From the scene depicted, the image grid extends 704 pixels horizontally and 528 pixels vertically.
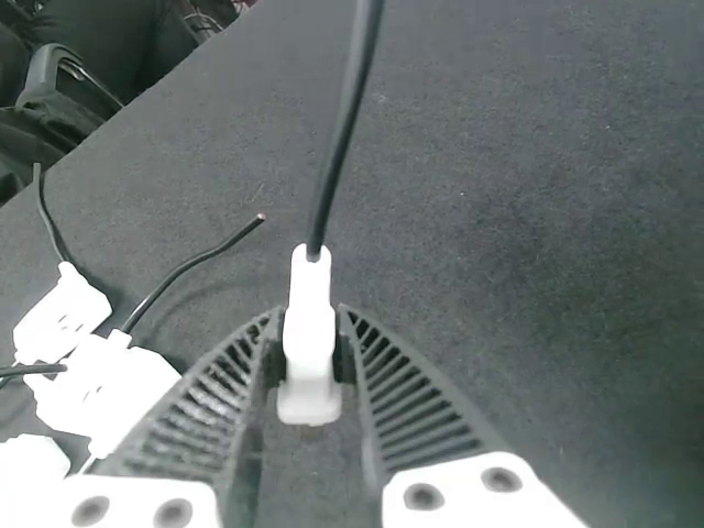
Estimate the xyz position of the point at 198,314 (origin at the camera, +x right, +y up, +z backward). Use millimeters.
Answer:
(-81, -32, -275)

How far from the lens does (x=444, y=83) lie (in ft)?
0.893

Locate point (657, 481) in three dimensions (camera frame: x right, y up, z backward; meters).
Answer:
(0.105, -0.076, -0.168)

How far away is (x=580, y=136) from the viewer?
0.229 m

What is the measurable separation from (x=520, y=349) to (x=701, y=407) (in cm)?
6.2

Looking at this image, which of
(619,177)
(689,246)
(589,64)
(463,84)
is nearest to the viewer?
(689,246)

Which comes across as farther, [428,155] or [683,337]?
[428,155]

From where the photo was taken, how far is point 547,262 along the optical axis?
21.2 cm

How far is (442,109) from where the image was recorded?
10.44 inches

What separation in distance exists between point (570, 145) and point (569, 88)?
0.033 m

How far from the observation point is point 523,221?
0.732 ft

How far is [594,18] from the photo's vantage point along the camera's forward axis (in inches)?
9.89

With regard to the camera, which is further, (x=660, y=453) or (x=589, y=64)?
(x=589, y=64)

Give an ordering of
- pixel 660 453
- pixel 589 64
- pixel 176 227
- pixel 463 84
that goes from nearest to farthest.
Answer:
pixel 660 453 → pixel 589 64 → pixel 463 84 → pixel 176 227

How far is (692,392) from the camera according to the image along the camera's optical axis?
17.4cm

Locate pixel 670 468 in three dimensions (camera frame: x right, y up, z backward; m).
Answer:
(0.110, -0.071, -0.168)

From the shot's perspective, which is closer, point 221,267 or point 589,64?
point 589,64

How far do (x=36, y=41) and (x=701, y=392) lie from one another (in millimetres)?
1010

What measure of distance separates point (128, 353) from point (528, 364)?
0.667ft

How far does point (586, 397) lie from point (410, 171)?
0.132 meters

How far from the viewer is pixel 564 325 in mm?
199

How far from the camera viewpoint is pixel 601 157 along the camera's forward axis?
22.1 cm

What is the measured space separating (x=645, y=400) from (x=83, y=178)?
373 millimetres
